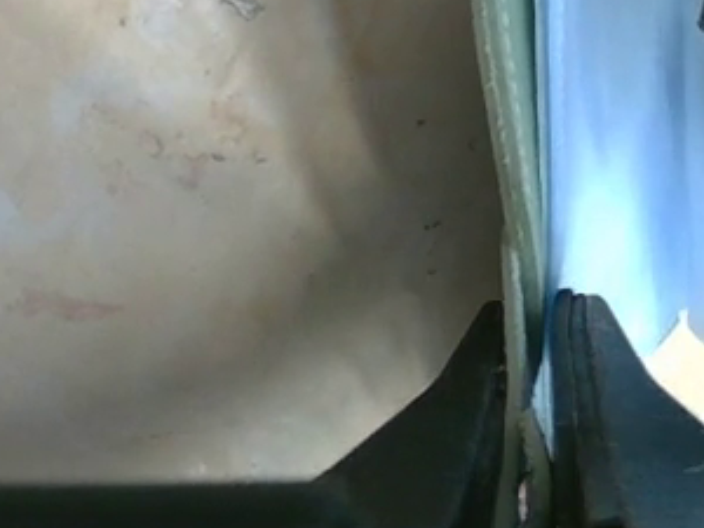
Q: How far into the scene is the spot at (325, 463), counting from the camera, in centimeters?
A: The depth is 15.2 cm.
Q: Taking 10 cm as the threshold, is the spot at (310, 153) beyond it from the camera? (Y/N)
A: Y
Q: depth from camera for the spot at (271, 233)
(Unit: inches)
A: Its depth is about 5.3 in.
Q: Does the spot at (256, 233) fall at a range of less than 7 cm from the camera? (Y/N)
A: N
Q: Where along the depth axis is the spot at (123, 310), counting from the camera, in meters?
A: It's about 0.124 m away.
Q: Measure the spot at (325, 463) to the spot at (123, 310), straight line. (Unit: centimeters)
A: About 4.3 cm, straight-line.
